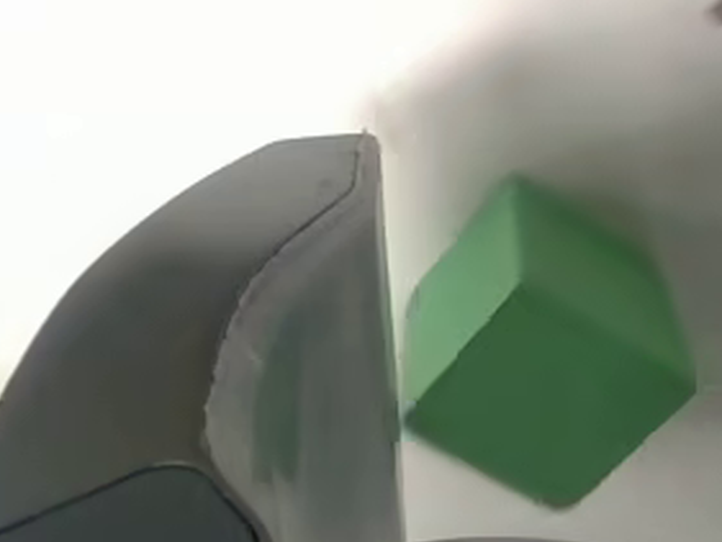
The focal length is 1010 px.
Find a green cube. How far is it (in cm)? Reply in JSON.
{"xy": [548, 363], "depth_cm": 17.6}
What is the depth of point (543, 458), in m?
0.186
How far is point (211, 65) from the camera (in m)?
0.195
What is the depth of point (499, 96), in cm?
19.4
